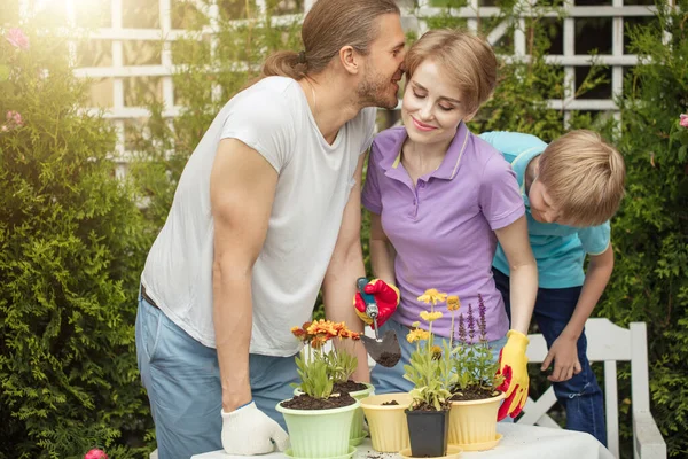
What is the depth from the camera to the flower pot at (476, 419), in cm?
333.6
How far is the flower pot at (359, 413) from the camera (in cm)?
340.4
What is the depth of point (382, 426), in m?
3.332
